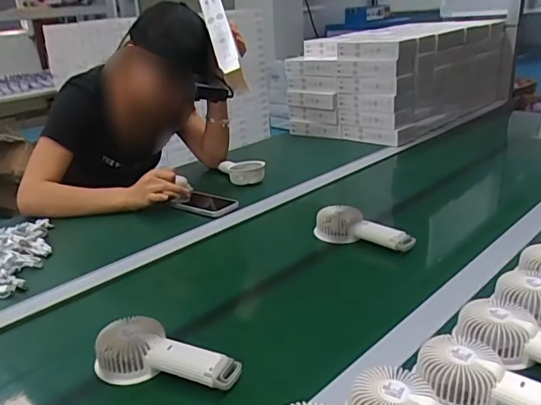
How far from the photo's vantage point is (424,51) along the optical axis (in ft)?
4.761

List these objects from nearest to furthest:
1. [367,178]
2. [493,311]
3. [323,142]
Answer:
[493,311] < [367,178] < [323,142]

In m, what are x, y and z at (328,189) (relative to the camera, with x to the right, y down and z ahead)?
(0.144, -0.032, 1.216)

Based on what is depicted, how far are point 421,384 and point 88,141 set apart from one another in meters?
0.969

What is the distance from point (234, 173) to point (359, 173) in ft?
1.091

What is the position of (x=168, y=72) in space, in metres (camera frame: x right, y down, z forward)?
(-0.227, -0.290, 1.082)

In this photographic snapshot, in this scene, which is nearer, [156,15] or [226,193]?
[156,15]

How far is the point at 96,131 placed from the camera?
116.9cm

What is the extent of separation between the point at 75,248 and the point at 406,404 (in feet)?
2.222

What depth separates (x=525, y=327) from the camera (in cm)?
54.4

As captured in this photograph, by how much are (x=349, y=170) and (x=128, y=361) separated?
0.823 meters

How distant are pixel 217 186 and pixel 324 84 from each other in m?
0.616

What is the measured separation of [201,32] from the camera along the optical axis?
1.017 m

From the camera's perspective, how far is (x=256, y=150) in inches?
63.50

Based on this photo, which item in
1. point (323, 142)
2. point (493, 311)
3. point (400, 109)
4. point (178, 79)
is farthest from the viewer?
point (323, 142)

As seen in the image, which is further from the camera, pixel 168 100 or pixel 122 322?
pixel 168 100

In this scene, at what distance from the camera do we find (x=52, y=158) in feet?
3.469

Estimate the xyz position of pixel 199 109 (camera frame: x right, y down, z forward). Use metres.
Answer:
(-0.177, -0.233, 1.219)

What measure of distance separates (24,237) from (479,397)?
2.567 ft

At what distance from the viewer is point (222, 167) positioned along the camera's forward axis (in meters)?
1.276

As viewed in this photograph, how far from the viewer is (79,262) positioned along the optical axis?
33.44 inches

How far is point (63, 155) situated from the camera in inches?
42.09

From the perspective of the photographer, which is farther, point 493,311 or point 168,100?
point 168,100
